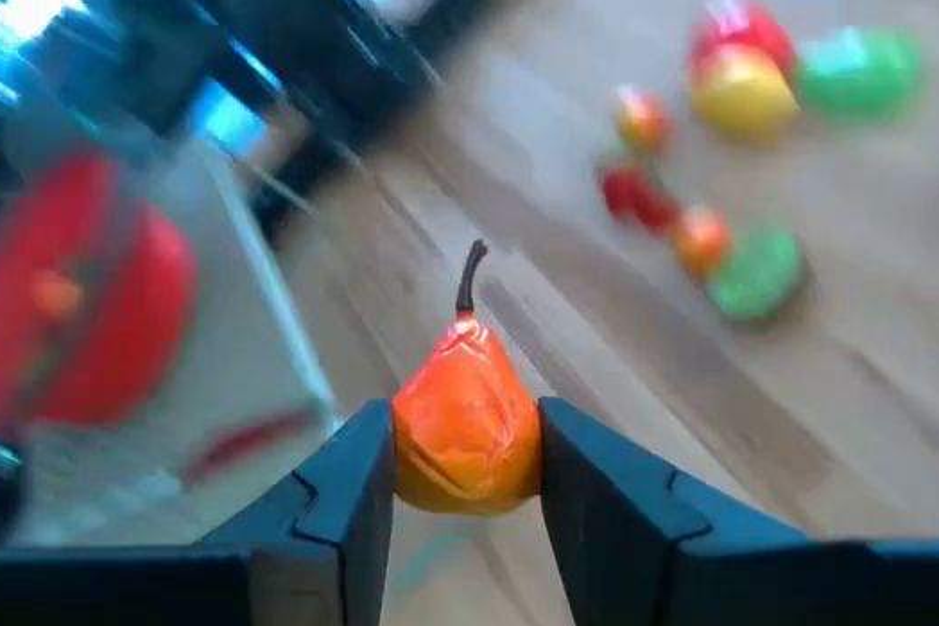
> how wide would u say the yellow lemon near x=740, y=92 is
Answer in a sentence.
I'd put it at 63 millimeters.
